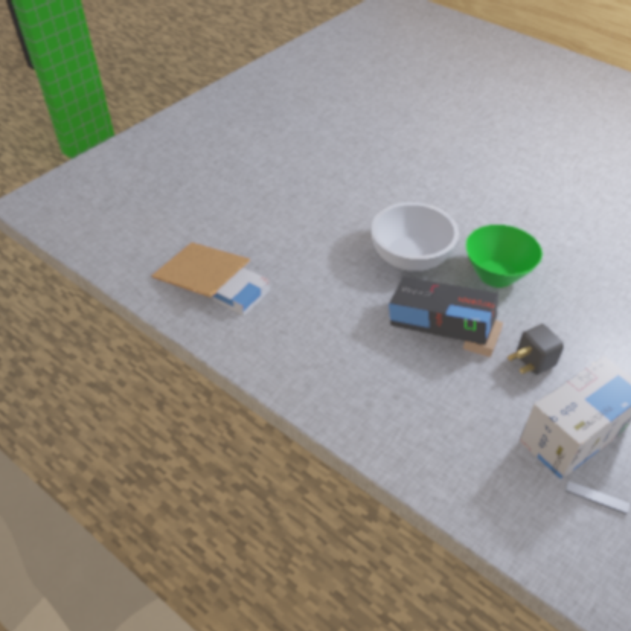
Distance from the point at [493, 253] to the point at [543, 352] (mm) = 197
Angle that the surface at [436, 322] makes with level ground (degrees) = 90
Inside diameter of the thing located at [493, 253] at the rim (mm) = 92
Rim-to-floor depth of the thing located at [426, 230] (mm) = 37
